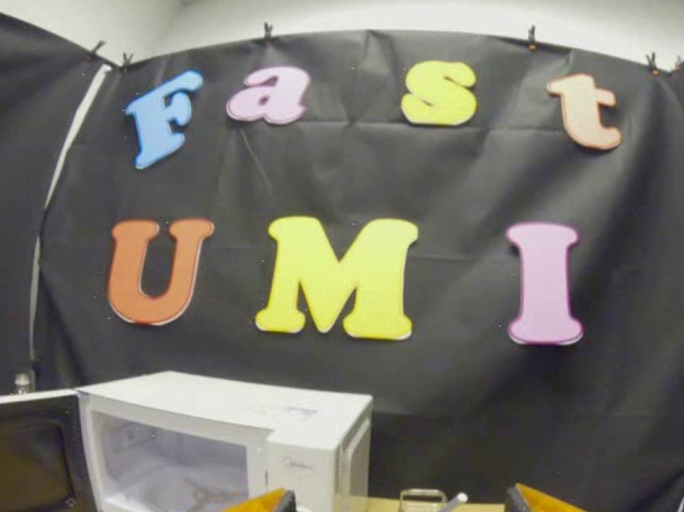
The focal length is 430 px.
Looking at this photo, what's the depth of the spot at pixel (628, 160), in millimetres? A rough figure will do. Digits only.
822
Distance from the spot at pixel (602, 357) to the spot at pixel (628, 160), in millimetres? A rough figure will do. Digits only.
544
I need the actual distance from the spot at pixel (98, 94) to the spoon at (454, 503), not the on-screen one. I need it in millimetres. A rough figure will do. Digits only.
1640
How long would a straight line from the spot at pixel (360, 500) to the spot at pixel (464, 171) be, in millimetres? A rough figure will do. Digits only.
801
The spot at pixel (464, 171) or the spoon at (454, 503): which one is farther away from the camera?
spot at pixel (464, 171)
Of the spot at pixel (360, 500) and the spot at pixel (59, 414), which sits deeper in the scene?
spot at pixel (360, 500)
I'd like the distance from the camera to the spot at pixel (602, 357). I need it in millimetres. A rough figure will do. Digits only.
742
